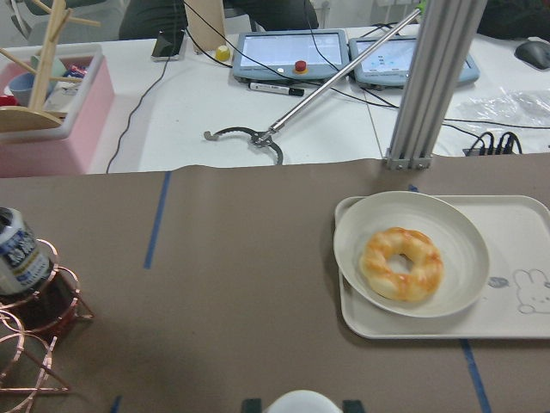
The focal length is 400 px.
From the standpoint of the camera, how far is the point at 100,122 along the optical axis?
2.981ft

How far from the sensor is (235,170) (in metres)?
0.671

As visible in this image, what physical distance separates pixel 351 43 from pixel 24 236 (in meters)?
0.952

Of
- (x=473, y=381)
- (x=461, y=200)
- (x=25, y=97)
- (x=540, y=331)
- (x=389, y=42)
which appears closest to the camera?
(x=473, y=381)

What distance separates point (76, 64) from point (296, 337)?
2.734 feet

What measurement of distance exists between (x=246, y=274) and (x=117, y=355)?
0.183 m

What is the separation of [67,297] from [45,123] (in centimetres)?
40.0

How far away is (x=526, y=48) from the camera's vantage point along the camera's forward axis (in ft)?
3.430

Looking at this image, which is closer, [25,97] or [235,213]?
[235,213]

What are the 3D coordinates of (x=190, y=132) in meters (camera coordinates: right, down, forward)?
(-0.193, -0.174, 0.908)

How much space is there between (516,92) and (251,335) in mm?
876

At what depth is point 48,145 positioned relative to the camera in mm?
751

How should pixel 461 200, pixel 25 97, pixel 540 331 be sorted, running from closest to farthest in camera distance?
pixel 540 331 < pixel 461 200 < pixel 25 97

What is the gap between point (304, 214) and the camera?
0.602 metres

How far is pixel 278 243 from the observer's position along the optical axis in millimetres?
570

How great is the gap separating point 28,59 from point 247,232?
30.47 inches

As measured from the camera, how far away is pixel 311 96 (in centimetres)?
90.6

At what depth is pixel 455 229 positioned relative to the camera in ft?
1.825

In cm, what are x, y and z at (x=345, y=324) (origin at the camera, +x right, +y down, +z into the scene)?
(8.6, 14.1, 48.6)

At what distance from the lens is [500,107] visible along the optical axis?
35.97 inches

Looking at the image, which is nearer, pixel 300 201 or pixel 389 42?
pixel 300 201

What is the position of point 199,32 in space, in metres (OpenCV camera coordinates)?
(-0.207, -0.482, 1.093)

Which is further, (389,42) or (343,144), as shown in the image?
(389,42)
